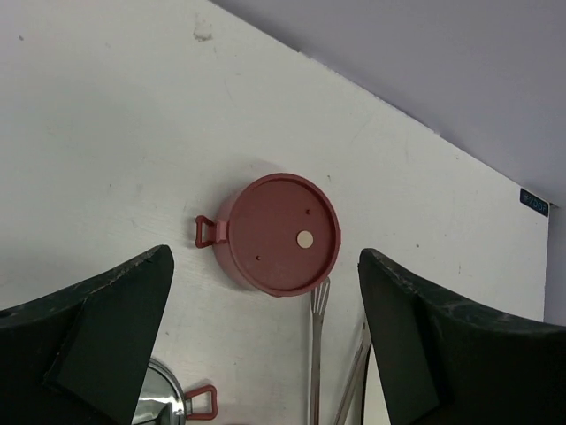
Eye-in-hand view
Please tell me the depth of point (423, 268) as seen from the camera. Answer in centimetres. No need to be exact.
59cm from the camera.
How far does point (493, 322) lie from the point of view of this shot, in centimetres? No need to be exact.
About 7cm.
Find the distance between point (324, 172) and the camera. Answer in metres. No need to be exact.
It's roughly 0.52m from the lens.
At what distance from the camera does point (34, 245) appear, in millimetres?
358mm from the camera.
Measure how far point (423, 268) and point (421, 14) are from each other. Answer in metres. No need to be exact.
Somewhere around 0.39m.
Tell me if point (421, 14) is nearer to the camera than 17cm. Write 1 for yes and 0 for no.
0
